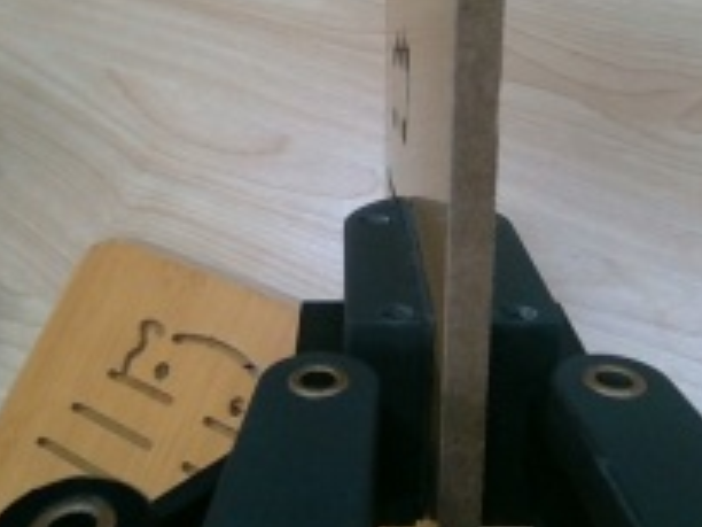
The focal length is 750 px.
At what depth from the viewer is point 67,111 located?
324mm

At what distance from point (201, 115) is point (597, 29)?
6.01 inches

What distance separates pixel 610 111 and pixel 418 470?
0.611 feet

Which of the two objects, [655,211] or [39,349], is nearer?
[655,211]

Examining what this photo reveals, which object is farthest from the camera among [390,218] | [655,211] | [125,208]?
[125,208]

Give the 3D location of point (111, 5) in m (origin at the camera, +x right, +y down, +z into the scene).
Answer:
(-0.110, -0.119, 0.339)

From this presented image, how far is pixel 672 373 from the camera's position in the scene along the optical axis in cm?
20.6

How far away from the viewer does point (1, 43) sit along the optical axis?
357 mm

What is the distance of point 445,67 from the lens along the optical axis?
0.233 feet

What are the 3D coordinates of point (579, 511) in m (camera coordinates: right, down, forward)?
(0.022, 0.023, 0.071)

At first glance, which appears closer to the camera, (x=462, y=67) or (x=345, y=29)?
(x=462, y=67)

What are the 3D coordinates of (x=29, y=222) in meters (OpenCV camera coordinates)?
(-0.133, -0.017, 0.309)

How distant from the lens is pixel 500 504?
0.083 meters

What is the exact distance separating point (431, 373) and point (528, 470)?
0.015 metres

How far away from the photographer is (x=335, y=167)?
26.5 centimetres

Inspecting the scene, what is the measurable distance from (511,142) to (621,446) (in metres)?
0.191

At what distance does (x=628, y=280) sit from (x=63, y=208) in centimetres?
21.8

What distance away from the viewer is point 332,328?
96 millimetres

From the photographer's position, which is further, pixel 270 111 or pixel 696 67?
pixel 270 111

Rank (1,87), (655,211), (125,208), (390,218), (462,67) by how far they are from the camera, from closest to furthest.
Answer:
(462,67), (390,218), (655,211), (125,208), (1,87)

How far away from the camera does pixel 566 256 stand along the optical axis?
0.745 ft

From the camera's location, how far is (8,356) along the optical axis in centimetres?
28.8

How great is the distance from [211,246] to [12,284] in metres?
0.091
